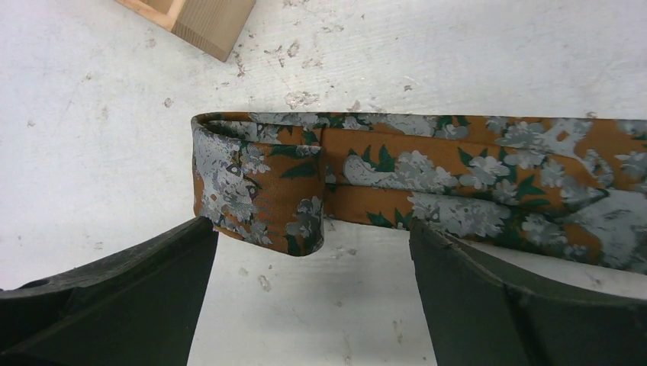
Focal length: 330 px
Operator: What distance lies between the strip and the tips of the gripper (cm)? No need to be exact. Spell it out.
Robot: eleven centimetres
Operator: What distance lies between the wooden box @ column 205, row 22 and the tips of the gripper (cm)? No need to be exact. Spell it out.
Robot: thirteen centimetres
